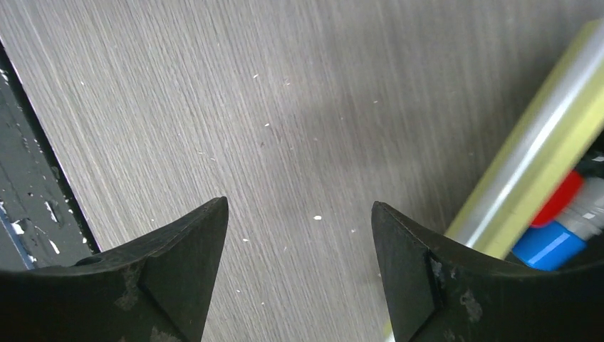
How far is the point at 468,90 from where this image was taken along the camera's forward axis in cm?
20.8

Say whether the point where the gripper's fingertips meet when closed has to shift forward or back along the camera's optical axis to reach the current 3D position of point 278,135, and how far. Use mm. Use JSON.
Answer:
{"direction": "forward", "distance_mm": 77}

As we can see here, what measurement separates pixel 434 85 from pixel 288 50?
0.337ft

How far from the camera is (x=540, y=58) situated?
20.0 cm

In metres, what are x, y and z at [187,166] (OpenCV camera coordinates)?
(-0.090, -0.004, 0.238)

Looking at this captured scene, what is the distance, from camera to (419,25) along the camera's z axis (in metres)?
0.200

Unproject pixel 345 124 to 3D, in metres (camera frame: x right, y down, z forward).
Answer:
(0.030, -0.034, 0.220)

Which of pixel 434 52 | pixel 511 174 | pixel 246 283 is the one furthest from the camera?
pixel 246 283

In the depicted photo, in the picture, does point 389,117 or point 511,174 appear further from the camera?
point 389,117

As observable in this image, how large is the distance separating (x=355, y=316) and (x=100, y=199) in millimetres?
234

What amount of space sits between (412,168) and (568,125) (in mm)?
100

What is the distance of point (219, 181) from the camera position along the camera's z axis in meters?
0.239

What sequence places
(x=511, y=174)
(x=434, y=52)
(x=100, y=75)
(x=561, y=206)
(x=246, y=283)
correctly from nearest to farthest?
1. (x=511, y=174)
2. (x=561, y=206)
3. (x=434, y=52)
4. (x=100, y=75)
5. (x=246, y=283)

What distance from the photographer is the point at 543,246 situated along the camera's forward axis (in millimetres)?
183

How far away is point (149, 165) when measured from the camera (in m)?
0.240

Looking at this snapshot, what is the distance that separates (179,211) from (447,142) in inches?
8.32

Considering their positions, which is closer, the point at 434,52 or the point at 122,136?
the point at 434,52

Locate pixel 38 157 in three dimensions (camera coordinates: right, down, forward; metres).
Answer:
(-0.212, -0.012, 0.244)

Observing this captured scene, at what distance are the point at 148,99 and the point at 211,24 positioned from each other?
7.2 cm

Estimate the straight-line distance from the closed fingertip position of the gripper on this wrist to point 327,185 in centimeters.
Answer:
8.7

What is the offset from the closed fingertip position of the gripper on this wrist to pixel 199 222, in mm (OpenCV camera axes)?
(-35, 2, -38)

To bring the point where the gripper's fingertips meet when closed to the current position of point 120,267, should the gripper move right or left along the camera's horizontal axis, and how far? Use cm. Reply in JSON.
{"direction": "left", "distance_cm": 3.8}

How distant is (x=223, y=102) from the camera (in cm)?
22.3

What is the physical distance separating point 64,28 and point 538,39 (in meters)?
0.323

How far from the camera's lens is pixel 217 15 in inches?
8.18

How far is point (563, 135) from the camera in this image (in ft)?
0.442

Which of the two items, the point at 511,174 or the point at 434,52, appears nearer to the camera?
the point at 511,174
